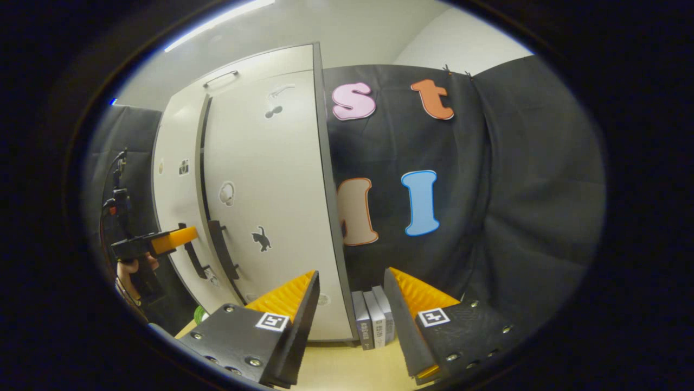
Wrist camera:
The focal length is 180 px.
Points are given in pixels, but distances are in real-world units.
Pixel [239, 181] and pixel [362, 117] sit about 23.0 inches from each other.
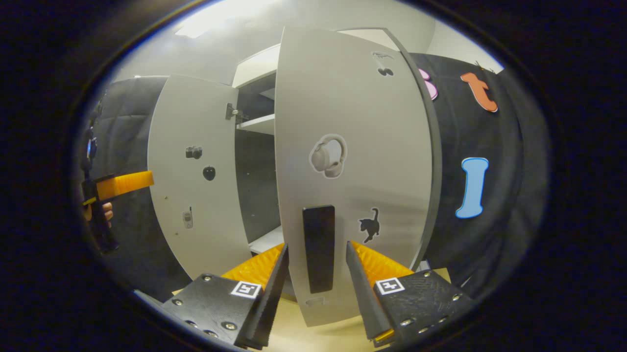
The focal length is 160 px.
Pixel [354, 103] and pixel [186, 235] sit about 17.6 inches from each other.
